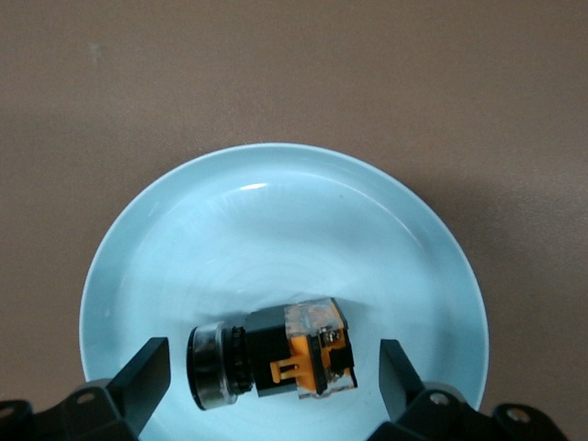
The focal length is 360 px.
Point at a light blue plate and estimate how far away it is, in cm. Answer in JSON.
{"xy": [248, 229], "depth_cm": 16.6}
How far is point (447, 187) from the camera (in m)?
0.163
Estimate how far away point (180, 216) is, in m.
0.167
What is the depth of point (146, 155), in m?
0.173
